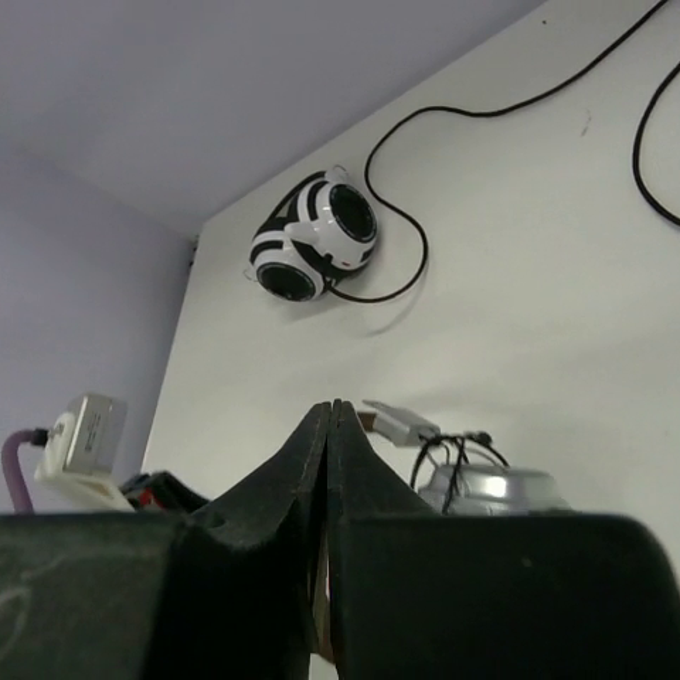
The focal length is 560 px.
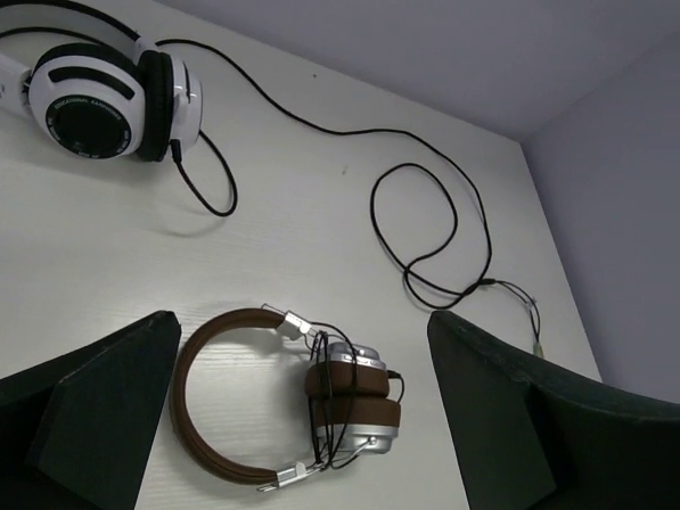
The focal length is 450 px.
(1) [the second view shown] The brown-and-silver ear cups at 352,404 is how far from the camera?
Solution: approx. 37.9 cm
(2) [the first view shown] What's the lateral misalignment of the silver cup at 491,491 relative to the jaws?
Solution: right 7.1 cm
